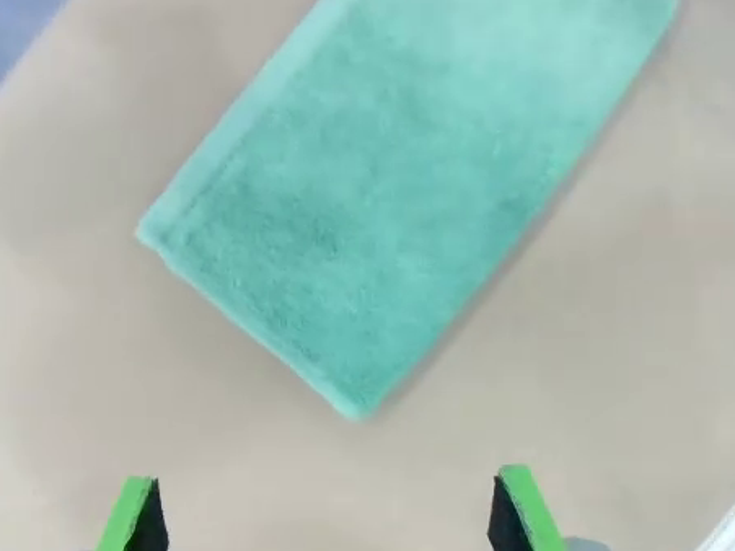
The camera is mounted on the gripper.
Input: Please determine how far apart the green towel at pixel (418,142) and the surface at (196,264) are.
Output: It's about 15cm.
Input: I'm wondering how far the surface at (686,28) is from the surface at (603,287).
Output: Approximately 20cm.
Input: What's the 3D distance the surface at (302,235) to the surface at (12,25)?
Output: Looks like 132cm.
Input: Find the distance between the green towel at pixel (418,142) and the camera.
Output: About 34cm from the camera.
